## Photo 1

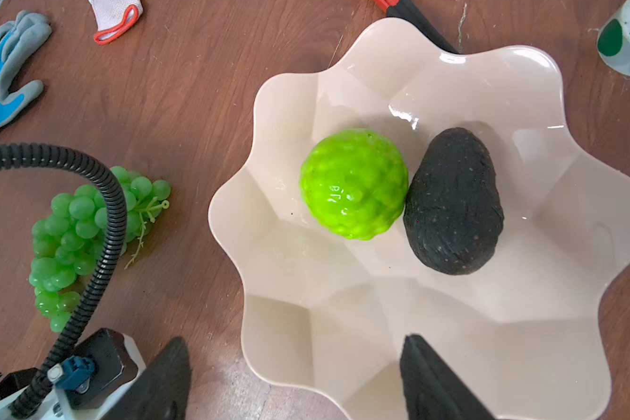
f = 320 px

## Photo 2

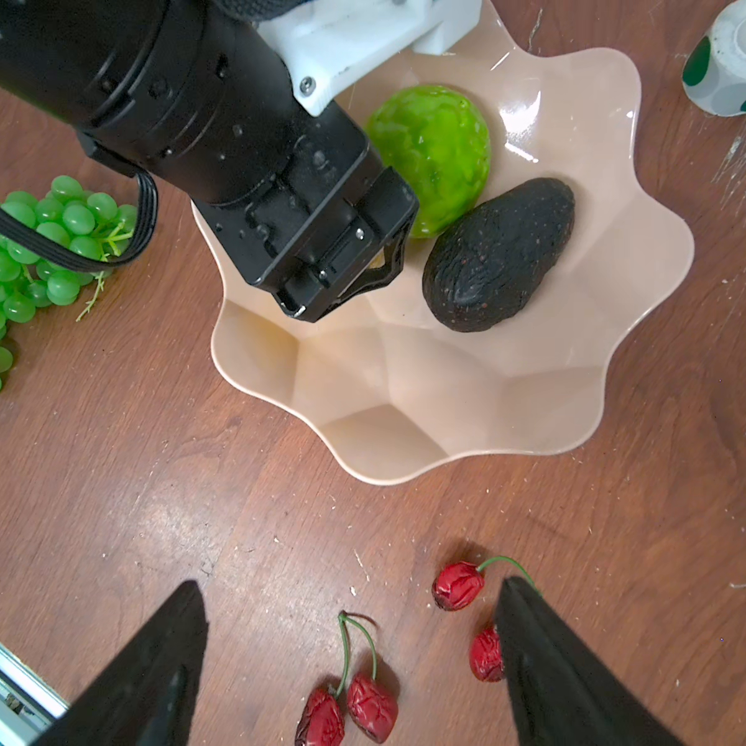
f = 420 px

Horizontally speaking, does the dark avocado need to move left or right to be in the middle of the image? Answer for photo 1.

left

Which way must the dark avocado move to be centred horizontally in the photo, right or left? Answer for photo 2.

left

